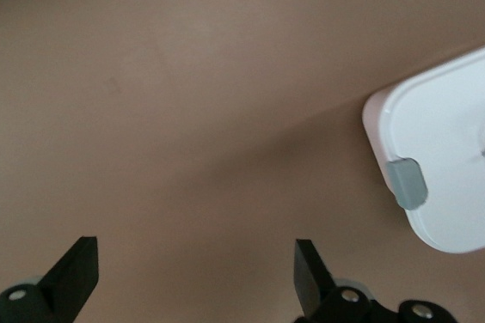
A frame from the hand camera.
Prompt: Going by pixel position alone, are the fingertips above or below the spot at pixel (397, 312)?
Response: above

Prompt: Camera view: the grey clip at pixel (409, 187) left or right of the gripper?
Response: right

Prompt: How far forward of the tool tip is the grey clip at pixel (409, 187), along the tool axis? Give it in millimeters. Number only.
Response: 246

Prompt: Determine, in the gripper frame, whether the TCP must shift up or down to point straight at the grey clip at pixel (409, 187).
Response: down

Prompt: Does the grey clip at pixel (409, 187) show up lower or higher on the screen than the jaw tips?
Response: higher

